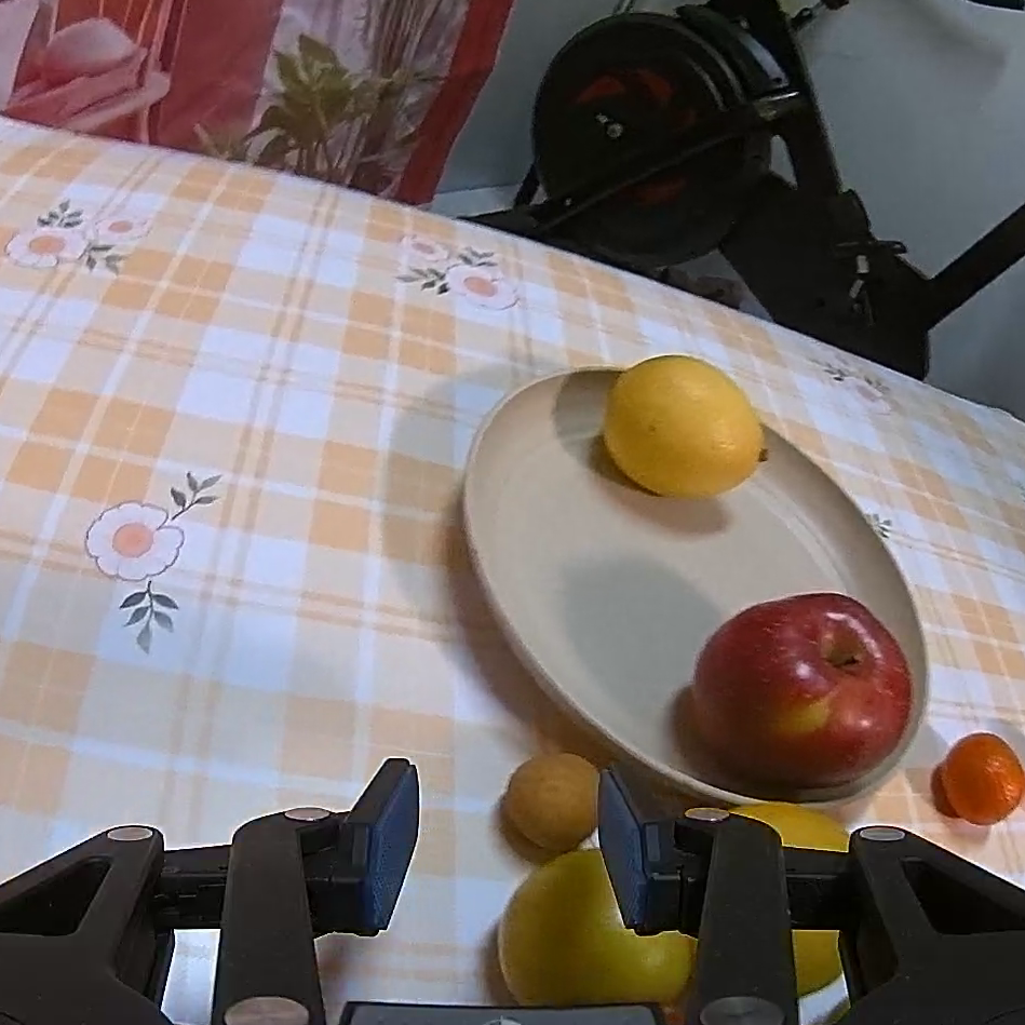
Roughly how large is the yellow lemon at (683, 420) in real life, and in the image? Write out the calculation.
True span ≈ 5.3 cm
Edge pixels: (683, 356), (683, 496)
Span in pixels = 496 - 356 = 140 px
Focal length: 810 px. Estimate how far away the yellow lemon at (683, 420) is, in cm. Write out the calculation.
Depth = focal length × true span / span in pixels = 810 × 5.3 / 140 = 30.7 cm
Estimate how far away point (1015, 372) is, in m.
1.22
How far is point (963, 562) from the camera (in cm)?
40.0
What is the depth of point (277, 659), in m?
0.23
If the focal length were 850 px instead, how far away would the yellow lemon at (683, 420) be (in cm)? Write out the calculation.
Depth = focal length × true span / span in pixels = 850 × 5.3 / 140 = 32.2 cm
